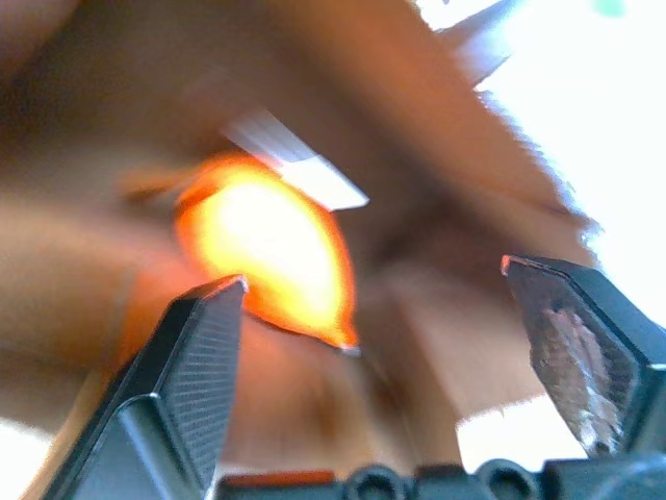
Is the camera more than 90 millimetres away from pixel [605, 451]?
nope
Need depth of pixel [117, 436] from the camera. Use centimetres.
Pixel [117, 436] sits about 6.0 centimetres away.
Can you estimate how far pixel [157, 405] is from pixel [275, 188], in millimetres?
Close to 104 millimetres.
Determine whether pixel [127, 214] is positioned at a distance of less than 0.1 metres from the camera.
nope
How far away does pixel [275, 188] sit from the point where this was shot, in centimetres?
15.5 centimetres.
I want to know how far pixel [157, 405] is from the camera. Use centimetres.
I'd estimate 6.2 centimetres.
